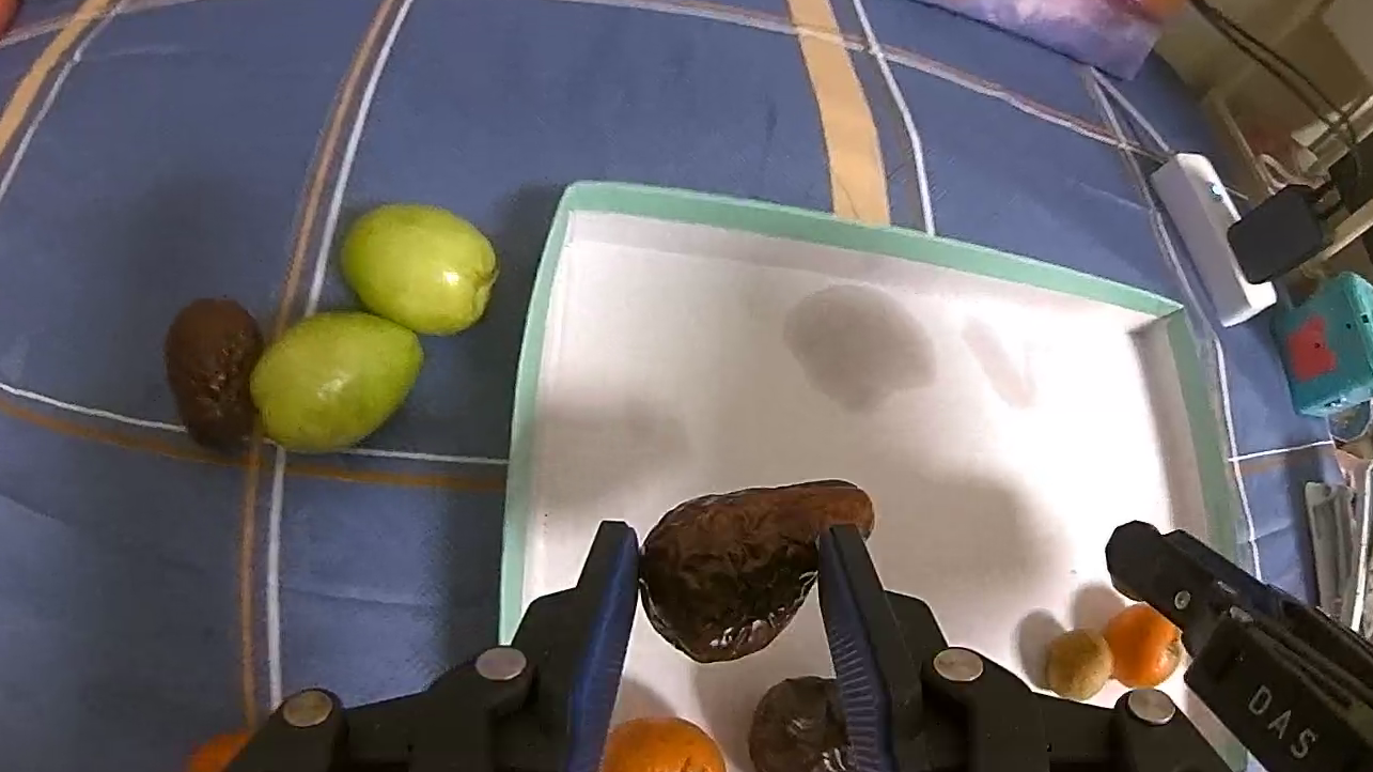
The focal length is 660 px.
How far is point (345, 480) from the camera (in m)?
0.170
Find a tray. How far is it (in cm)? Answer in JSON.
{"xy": [1015, 407], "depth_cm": 24.3}
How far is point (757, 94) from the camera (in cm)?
26.8
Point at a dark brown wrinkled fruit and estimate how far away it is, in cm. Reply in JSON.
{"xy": [730, 561], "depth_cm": 11.2}
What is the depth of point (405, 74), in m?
0.228
